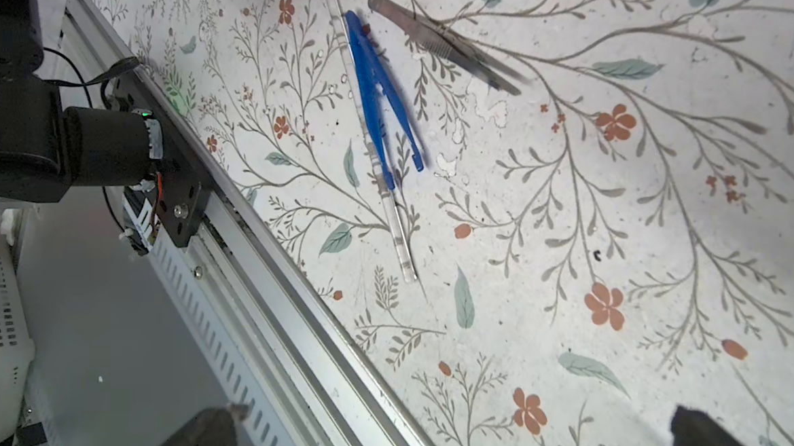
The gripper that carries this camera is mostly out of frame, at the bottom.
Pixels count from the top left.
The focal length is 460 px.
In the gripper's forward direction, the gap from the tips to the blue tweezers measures 0.210 m.
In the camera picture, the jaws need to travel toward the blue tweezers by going up.
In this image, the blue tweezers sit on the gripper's left.
